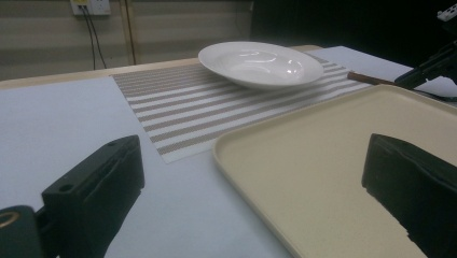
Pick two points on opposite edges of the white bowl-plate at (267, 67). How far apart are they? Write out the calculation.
Actual size ≈ 20.0 cm
Opposite edges: (200, 59), (322, 72)
Size in the image = √((322 - 200)² + (72 - 59)²) = 123 px
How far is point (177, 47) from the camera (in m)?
1.565
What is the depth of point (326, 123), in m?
0.306
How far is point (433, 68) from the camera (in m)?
0.378
